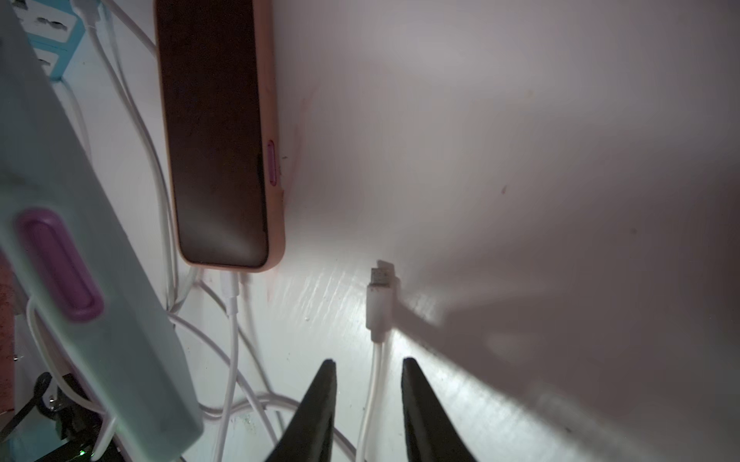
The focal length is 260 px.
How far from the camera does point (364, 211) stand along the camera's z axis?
0.11m

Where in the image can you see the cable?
(370, 404)

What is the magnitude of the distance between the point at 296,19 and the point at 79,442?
44.2 cm

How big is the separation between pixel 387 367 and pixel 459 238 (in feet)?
0.21

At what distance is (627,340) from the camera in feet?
0.26

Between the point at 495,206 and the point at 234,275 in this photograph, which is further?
the point at 234,275

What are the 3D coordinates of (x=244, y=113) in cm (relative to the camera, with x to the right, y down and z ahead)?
(-5.9, -5.2, 12.6)

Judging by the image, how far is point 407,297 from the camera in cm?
10.9

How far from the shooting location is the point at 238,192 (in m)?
0.13

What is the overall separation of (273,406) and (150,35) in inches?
9.27

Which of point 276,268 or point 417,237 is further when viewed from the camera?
point 276,268

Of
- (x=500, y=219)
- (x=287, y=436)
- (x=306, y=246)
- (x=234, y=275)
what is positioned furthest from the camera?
(x=234, y=275)

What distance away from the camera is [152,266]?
0.659 feet

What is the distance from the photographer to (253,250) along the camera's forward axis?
133 mm

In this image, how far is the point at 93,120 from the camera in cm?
22.1

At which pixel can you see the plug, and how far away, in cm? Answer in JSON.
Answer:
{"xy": [380, 308], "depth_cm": 11.1}

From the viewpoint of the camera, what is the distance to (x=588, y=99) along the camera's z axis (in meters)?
0.08

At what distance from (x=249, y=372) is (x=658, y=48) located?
0.719 ft

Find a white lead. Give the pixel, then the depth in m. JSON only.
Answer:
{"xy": [230, 305], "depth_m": 0.156}

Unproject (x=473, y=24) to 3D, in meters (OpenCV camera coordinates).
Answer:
(0.037, -0.065, 0.089)
